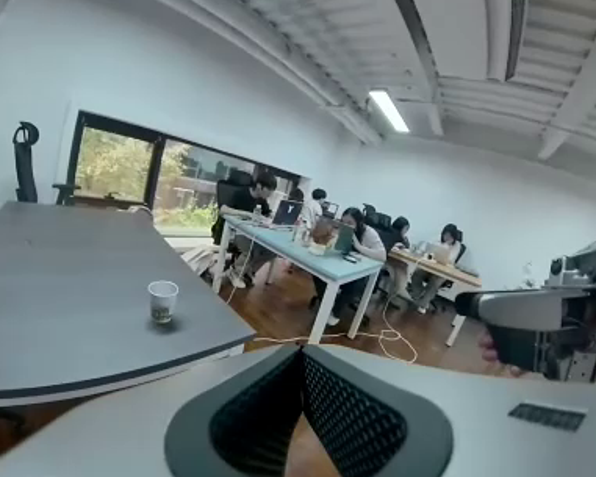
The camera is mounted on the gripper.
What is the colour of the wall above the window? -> White
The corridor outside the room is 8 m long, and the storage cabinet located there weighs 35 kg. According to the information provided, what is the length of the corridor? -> 8 m
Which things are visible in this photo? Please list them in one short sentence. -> The photo shows people, desks, laptops, chairs, a cup, a window, cables and a ceiling light.
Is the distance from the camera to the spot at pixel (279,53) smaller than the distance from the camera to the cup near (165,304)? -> No.
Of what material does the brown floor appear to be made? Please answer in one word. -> Wood
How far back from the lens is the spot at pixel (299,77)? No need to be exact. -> In camera coordinates, the spot at pixel (299,77) has a depth of 242cm.
